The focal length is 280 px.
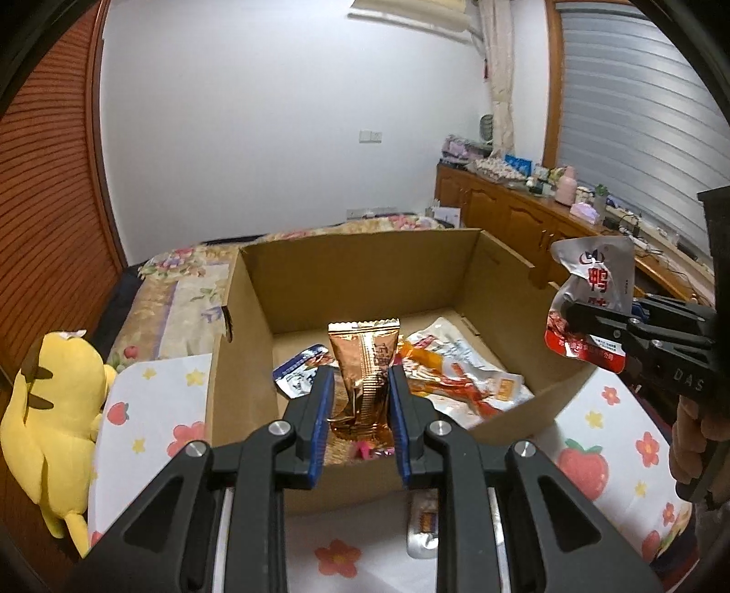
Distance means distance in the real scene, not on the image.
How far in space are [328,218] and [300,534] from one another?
2066 mm

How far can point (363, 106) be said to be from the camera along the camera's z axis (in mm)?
1601

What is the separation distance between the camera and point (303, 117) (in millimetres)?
1531

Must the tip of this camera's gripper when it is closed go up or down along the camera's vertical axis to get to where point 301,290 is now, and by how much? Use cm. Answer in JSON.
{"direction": "up", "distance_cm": 4.9}

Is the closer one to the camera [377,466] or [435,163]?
[377,466]

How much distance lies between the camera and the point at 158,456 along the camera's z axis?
0.618 ft

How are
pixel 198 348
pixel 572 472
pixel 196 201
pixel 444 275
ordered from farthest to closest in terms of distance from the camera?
1. pixel 196 201
2. pixel 198 348
3. pixel 444 275
4. pixel 572 472

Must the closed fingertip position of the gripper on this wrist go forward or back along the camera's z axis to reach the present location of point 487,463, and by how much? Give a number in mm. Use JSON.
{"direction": "back", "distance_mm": 67}

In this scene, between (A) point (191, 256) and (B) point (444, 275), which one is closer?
(B) point (444, 275)

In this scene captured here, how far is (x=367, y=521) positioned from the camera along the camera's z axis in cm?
17.2

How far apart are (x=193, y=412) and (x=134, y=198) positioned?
200.3cm

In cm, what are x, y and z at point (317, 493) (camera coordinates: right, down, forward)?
(-2.5, 10.7, 13.0)

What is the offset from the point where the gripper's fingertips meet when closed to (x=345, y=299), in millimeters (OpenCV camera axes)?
(-21, -39, 211)

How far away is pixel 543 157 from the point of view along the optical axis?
1439mm

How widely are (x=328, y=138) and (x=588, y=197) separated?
168.2 cm

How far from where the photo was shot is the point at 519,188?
4.675 ft

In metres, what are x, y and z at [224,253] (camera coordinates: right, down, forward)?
(-0.594, -0.212, 1.086)

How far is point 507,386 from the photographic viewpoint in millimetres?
239

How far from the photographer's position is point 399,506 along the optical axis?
18.3 centimetres

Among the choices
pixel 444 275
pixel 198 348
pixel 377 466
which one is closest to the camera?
pixel 377 466

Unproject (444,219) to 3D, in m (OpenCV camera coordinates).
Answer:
(0.610, -0.630, 1.990)

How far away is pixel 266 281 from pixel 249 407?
156mm

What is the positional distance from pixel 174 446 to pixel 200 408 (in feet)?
0.18

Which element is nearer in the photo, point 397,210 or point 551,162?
point 551,162

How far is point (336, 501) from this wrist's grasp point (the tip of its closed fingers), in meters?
0.10

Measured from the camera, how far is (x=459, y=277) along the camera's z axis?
0.38 metres

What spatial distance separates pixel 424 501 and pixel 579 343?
0.554 feet
